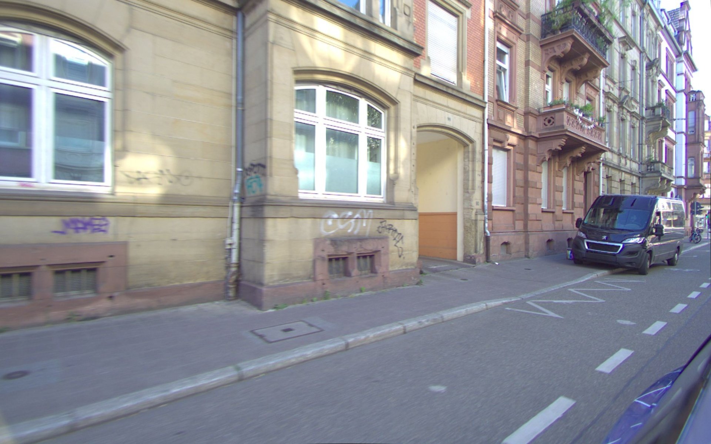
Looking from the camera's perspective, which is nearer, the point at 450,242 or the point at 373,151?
the point at 373,151

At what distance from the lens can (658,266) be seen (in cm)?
1295

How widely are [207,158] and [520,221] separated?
458 inches

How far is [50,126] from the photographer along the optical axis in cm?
518

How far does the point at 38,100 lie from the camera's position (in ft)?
16.7

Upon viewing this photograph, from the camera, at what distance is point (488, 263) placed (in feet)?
38.1

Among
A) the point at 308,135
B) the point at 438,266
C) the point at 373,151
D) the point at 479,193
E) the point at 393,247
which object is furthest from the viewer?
the point at 479,193

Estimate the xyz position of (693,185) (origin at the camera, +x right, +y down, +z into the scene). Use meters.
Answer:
(32.51, -2.99, 34.85)

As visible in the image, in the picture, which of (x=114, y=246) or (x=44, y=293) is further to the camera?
(x=114, y=246)

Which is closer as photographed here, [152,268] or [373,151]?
[152,268]

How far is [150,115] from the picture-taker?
5.72m

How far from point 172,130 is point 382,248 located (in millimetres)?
4302

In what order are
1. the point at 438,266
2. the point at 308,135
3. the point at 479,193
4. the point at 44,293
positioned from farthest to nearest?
1. the point at 479,193
2. the point at 438,266
3. the point at 308,135
4. the point at 44,293

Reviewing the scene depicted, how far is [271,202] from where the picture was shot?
5873 mm

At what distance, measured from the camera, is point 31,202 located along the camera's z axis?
4749mm

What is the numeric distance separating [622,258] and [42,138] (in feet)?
46.1

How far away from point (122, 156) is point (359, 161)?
4.17 metres

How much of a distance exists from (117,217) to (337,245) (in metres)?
3.46

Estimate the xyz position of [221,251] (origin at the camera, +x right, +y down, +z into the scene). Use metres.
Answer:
(-2.24, 0.56, 6.38)

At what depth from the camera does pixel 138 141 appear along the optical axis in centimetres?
561

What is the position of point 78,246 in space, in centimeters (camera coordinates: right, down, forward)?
(-372, 38, 502)

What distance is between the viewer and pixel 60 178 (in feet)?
17.2

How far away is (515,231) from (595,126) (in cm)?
655
